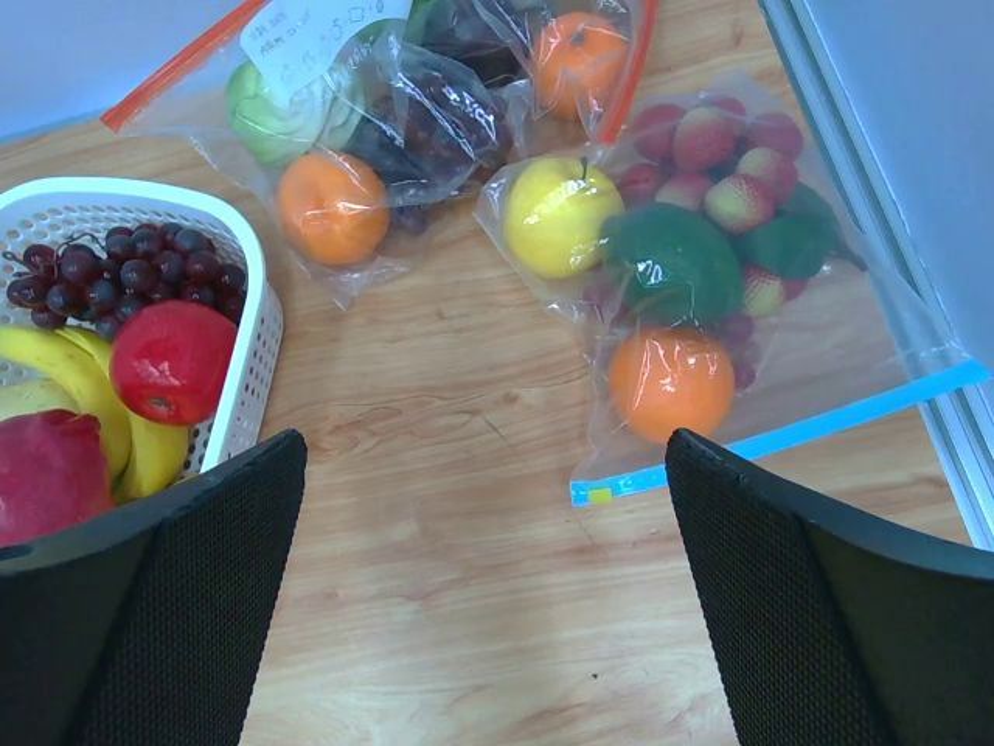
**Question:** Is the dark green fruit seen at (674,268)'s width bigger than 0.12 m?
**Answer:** Nope.

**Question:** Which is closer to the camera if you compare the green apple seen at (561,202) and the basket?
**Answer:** The green apple.

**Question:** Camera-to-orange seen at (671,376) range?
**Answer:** 0.341 m.

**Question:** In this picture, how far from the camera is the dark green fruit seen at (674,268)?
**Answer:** 0.332 m.

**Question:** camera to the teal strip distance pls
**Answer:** 0.369 m.

